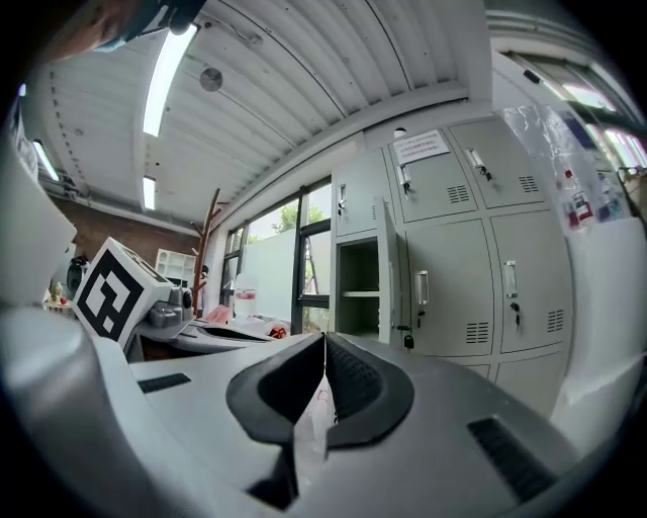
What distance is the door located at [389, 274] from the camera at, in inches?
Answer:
~10.9 in
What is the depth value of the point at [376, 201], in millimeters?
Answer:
~321 mm
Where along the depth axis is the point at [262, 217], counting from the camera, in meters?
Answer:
~2.741 m
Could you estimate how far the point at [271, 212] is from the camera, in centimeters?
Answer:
~257.8 cm
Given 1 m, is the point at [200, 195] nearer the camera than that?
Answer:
No
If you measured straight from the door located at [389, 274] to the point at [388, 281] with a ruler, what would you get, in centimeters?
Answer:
~1.4 cm
